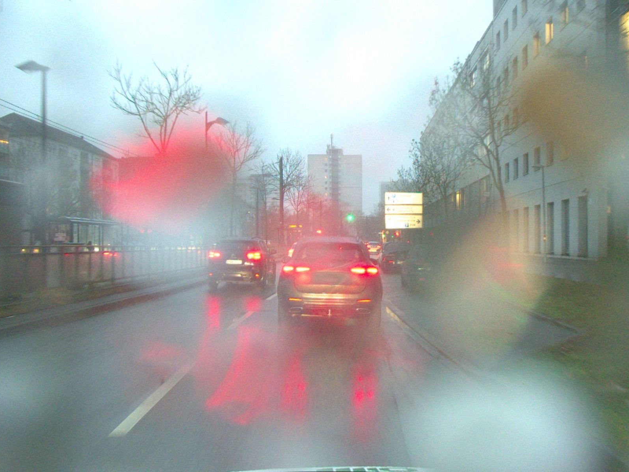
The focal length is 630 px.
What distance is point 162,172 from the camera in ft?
74.6

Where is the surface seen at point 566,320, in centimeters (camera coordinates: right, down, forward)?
(443, 142, 1105)

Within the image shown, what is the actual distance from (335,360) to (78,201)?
252 ft

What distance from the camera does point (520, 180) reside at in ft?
144

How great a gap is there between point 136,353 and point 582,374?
568cm

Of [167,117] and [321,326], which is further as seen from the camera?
[167,117]

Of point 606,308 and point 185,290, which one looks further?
point 185,290

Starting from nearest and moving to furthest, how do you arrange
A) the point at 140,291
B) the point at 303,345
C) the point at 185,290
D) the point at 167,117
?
the point at 303,345 → the point at 140,291 → the point at 185,290 → the point at 167,117

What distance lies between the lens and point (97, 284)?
1496cm

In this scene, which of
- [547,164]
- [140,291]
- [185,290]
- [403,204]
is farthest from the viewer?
[403,204]

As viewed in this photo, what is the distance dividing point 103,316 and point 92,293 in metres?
1.99

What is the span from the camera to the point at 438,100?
73.3 ft

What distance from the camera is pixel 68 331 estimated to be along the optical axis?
11.1 meters

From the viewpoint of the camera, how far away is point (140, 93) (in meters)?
22.4

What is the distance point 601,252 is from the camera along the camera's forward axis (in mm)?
29782

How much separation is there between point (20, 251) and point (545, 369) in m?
9.69

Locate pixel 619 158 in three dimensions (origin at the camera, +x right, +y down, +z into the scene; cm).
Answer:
(1505, -363, 3082)

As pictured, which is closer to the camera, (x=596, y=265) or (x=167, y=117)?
(x=167, y=117)

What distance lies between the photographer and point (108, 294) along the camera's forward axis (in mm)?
15484

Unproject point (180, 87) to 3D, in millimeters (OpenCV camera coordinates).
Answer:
(-4881, -5148, 23234)

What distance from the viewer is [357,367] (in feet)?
33.8

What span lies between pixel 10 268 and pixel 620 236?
28.0 meters

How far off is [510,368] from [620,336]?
2580 mm
